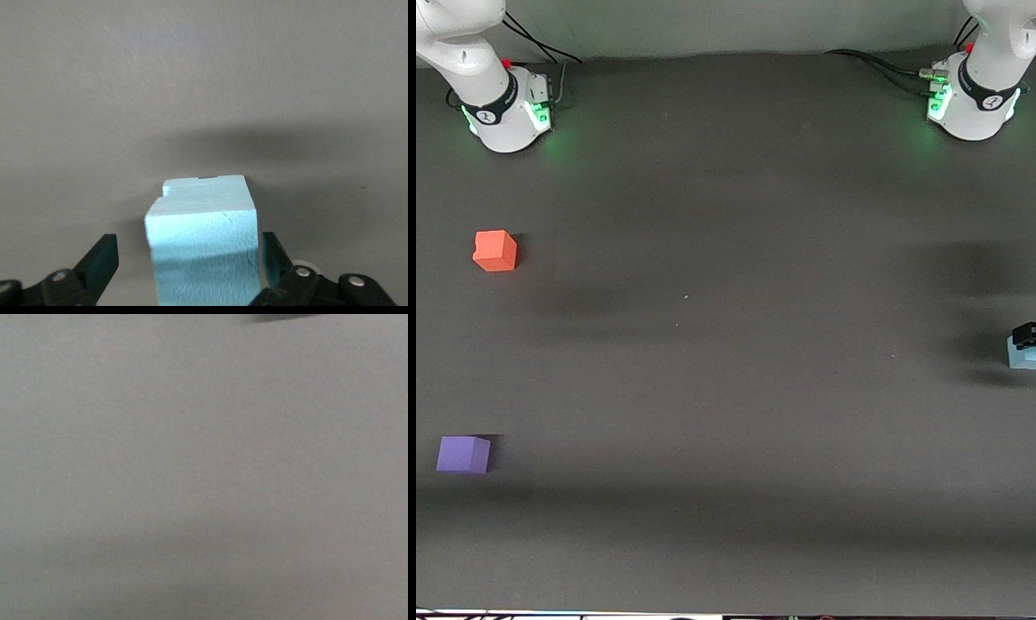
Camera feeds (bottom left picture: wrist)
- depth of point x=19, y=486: 23.1 inches.
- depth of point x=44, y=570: 23.5 inches.
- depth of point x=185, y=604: 22.6 inches.
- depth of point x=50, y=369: 22.0 inches.
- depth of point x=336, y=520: 20.8 inches.
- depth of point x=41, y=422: 22.4 inches.
